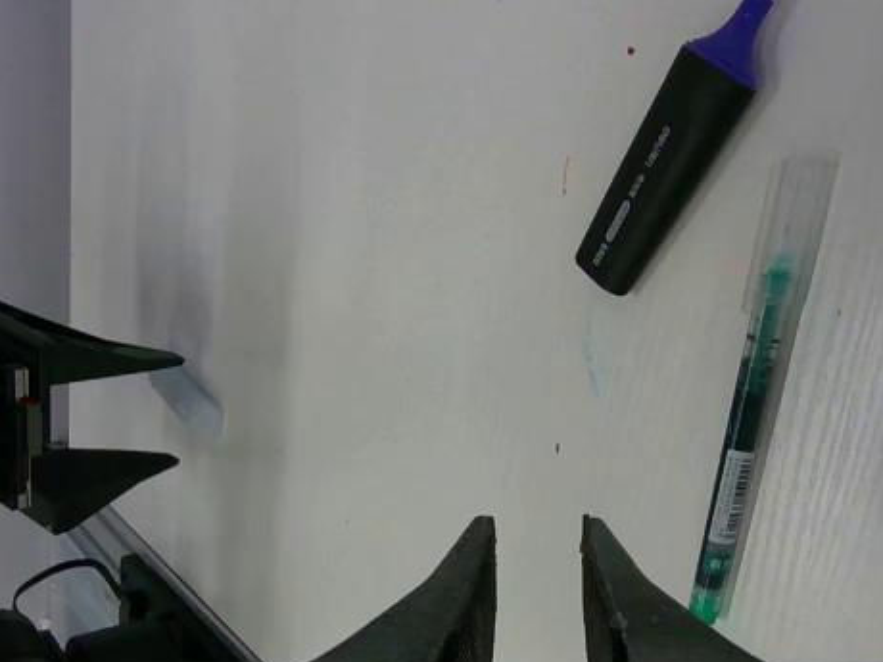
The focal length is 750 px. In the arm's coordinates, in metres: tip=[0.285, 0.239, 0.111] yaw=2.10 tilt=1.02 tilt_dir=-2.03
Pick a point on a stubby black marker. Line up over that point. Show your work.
Stubby black marker: pixel (667, 150)
Going straight down, the gripper lands at: (766, 478)
Gap right in the picture ≈ -0.024 m
Gap up in the picture ≈ 0.097 m
Picture right, in the arm's axes = (cos(yaw), sin(yaw)) = (cos(2.10), sin(2.10)) = (-0.505, 0.863)
Picture up, in the arm's axes = (-sin(yaw), cos(yaw)) = (-0.863, -0.505)
Move = gap right * picture right + gap up * picture up = -0.024 * (-0.505, 0.863) + 0.097 * (-0.863, -0.505) = (-0.072, -0.070) m
Target = tip + move = (0.285, 0.239) + (-0.072, -0.070) = (0.213, 0.169) m
Distance to move = sqrt((-0.072)^2 + (-0.070)^2) = 0.100 m
Lined up to begin with (within 0.02 m)? 0.100 >= 0.02, so no
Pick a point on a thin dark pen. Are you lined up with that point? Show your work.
Thin dark pen: pixel (753, 409)
Going straight down, the gripper lands at: (766, 478)
Gap right in the picture ≈ 0.000 m
Gap up in the picture ≈ 0.021 m
Picture right, in the arm's axes = (cos(yaw), sin(yaw)) = (cos(2.10), sin(2.10)) = (-0.505, 0.863)
Picture up, in the arm's axes = (-sin(yaw), cos(yaw)) = (-0.863, -0.505)
Move = gap right * picture right + gap up * picture up = 0.000 * (-0.505, 0.863) + 0.021 * (-0.863, -0.505) = (-0.018, -0.011) m
Target = tip + move = (0.285, 0.239) + (-0.018, -0.011) = (0.267, 0.228) m
Distance to move = sqrt((-0.018)^2 + (-0.011)^2) = 0.021 m
Lined up (within 0.02 m)? 0.021 >= 0.02, so no
